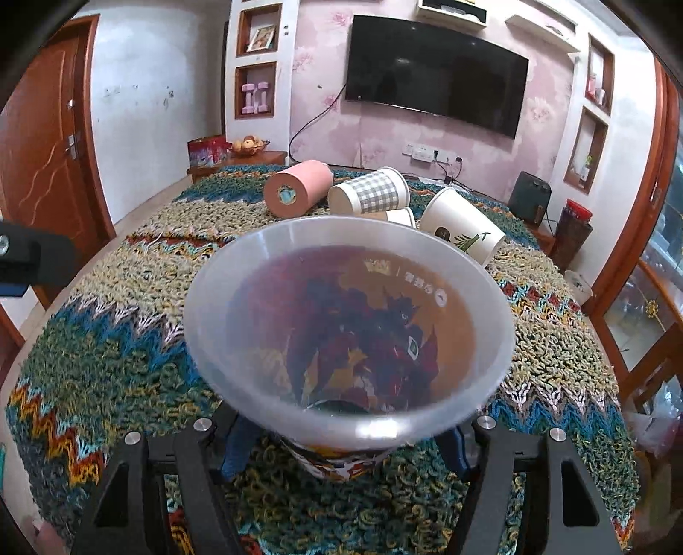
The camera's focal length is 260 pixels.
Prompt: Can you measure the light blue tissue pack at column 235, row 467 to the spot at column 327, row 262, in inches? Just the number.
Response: No light blue tissue pack visible.

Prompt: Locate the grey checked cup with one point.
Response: column 369, row 192

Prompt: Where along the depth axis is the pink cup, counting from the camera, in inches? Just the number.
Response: 11.6

